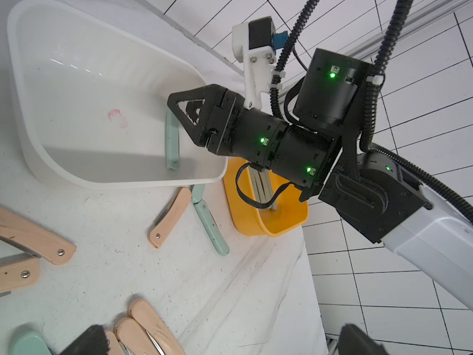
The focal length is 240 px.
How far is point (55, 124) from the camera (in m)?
0.24
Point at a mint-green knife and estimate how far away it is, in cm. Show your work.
Pixel: (203, 212)
Opposite edges: (194, 184), (222, 256)
Apparent span = √((222 - 194)² + (256 - 184)²) = 77 px
Physical span ≈ 11.9 cm
Distance from the camera = focal length · physical span / apparent span = 240 · 11.9 / 77 = 37.1 cm
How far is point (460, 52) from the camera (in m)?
0.55
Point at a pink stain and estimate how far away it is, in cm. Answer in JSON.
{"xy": [113, 113], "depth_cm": 29.9}
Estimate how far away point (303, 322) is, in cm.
58.1
